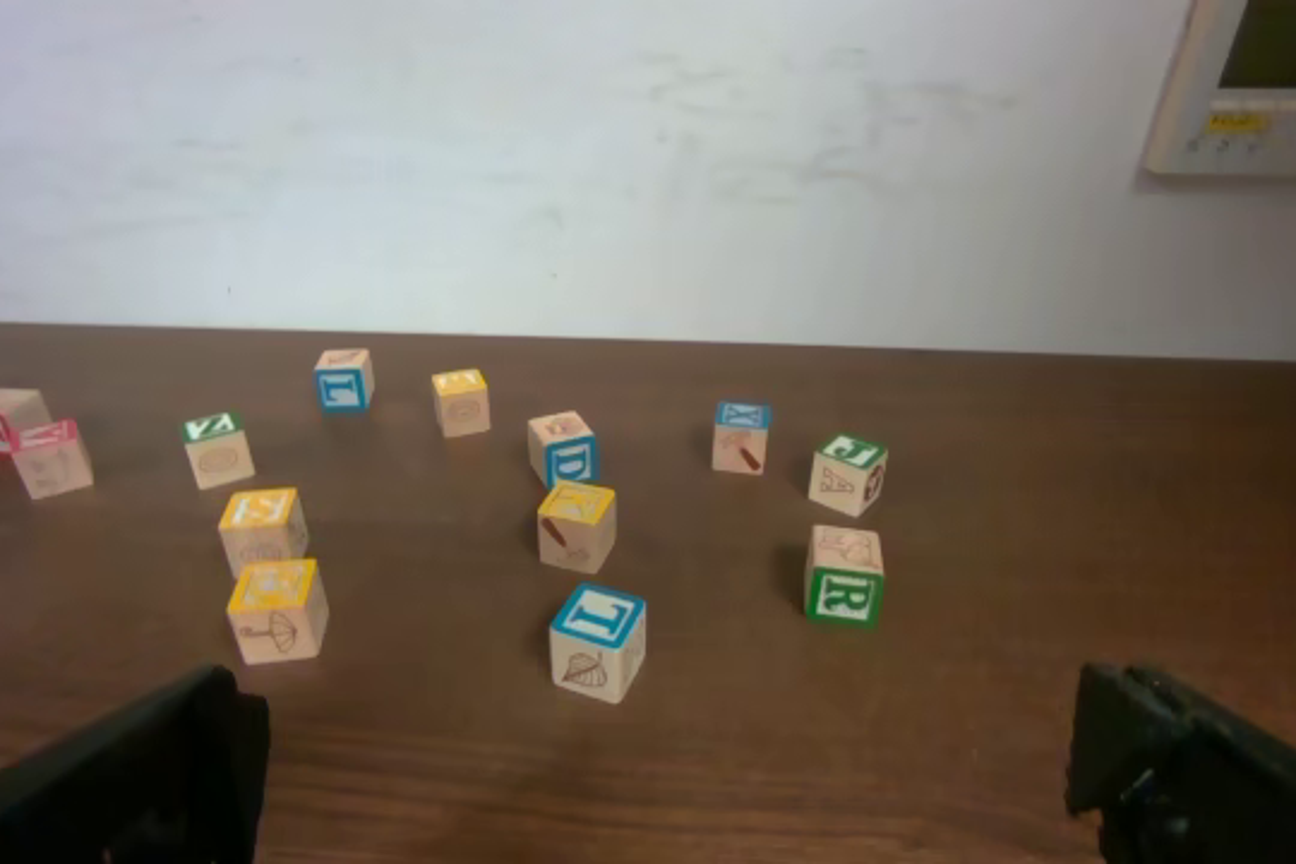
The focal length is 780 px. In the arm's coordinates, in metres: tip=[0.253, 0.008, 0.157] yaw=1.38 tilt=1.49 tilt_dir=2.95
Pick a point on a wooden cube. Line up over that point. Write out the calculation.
Wooden cube: at (598, 627)
Spot straight below the gripper: below the picture
Gap right in the picture ≈ -0.012 m
Gap up in the picture ≈ 0.163 m
Picture right, in the arm's axes = (cos(yaw), sin(yaw)) = (cos(1.38), sin(1.38)) = (0.190, 0.982)
Picture up, in the arm's axes = (-sin(yaw), cos(yaw)) = (-0.982, 0.190)
Move = gap right · picture right + gap up · picture up = -0.012 · (0.190, 0.982) + 0.163 · (-0.982, 0.190) = (-0.162, 0.019) m
Goal = tip + move = (0.253, 0.008) + (-0.162, 0.019) = (0.091, 0.027) m
Distance to move = √((-0.162)² + 0.019²) = 0.163 m
Already lined up (within 0.02 m)? 0.163 ≥ 0.02, so no
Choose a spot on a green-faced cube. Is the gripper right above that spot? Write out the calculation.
Green-faced cube: at (843, 567)
Spot straight below the gripper: below the picture
Gap right in the picture ≈ 0.092 m
Gap up in the picture ≈ 0.202 m
Picture right, in the arm's axes = (cos(yaw), sin(yaw)) = (cos(1.38), sin(1.38)) = (0.190, 0.982)
Picture up, in the arm's axes = (-sin(yaw), cos(yaw)) = (-0.982, 0.190)
Move = gap right · picture right + gap up · picture up = 0.092 · (0.190, 0.982) + 0.202 · (-0.982, 0.190) = (-0.181, 0.129) m
Goal = tip + move = (0.253, 0.008) + (-0.181, 0.129) = (0.072, 0.137) m
Distance to move = √((-0.181)² + 0.129²) = 0.222 m
Lined up (within 0.02 m)? 0.222 ≥ 0.02, so no
